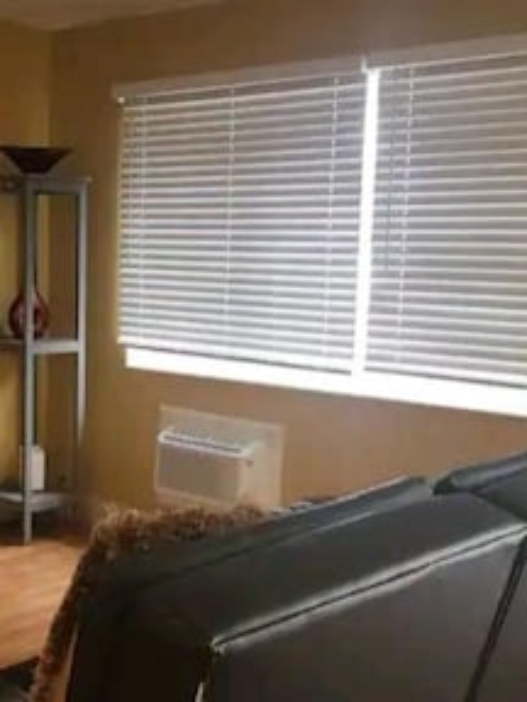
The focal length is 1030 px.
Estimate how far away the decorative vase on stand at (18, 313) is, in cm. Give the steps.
Edge pixels: (35, 290), (36, 338)
Physical size ≈ 20.6 cm
Size in pixels = √((36 − 35)² + (338 − 290)²) = 48 px
Distance = focal length × physical size / size in pixels = 1030 × 20.6 / 48 = 442.0 cm
